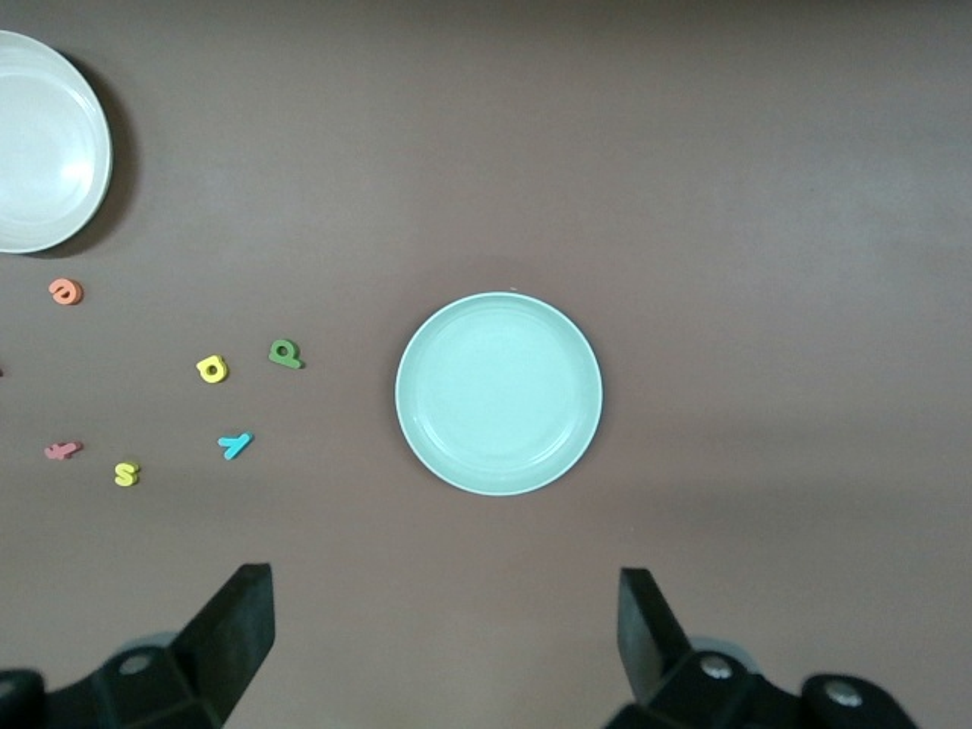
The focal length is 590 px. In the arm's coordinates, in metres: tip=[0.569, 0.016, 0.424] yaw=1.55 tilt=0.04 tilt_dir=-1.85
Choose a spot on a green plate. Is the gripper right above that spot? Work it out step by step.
Green plate: at (497, 386)
Spot straight below the gripper: (490, 381)
Offset right in the picture ≈ 0.007 m
Offset up in the picture ≈ -0.005 m
Picture right, in the arm's axes = (cos(yaw), sin(yaw)) = (cos(1.55), sin(1.55)) = (0.021, 1.000)
Picture up, in the arm's axes = (-sin(yaw), cos(yaw)) = (-1.000, 0.021)
Move = offset right · picture right + offset up · picture up = 0.007 · (0.021, 1.000) + (-0.005) · (-1.000, 0.021) = (0.005, 0.007) m
Goal = tip + move = (0.569, 0.016) + (0.005, 0.007) = (0.574, 0.023) m
Length of the move = √(0.005² + 0.007²) = 0.009 m
Lined up (within 0.02 m)? 0.009 < 0.02, so yes
